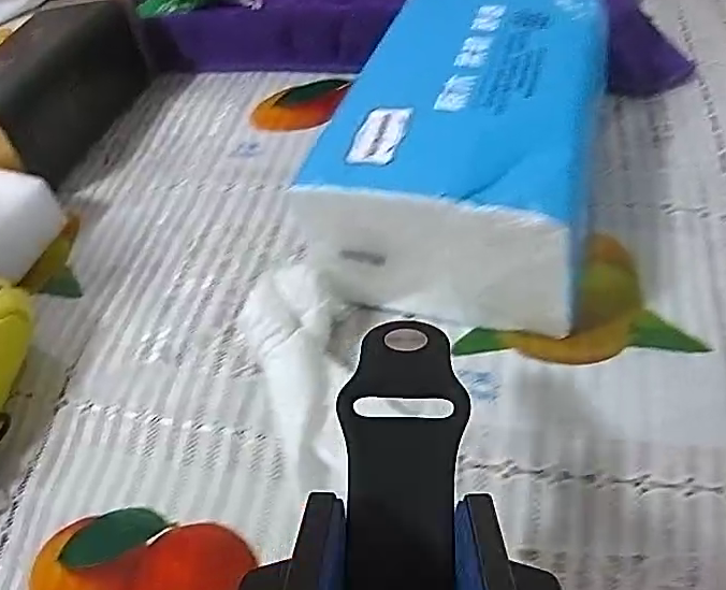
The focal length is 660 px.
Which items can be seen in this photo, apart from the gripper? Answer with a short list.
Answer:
Blue and white tissue pack, crumpled white tissue, purple item, dark block-like object, white object, yellow object
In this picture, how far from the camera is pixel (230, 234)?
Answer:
27.8 centimetres
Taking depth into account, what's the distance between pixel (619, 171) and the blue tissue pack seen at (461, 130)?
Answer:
10.0 centimetres
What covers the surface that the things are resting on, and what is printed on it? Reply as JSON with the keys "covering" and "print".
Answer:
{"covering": "tablecloth", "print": "fruit with green leaves"}
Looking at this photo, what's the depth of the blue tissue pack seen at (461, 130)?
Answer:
20.3 centimetres
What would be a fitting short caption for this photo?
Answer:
Gripper reaching toward a tissue pack
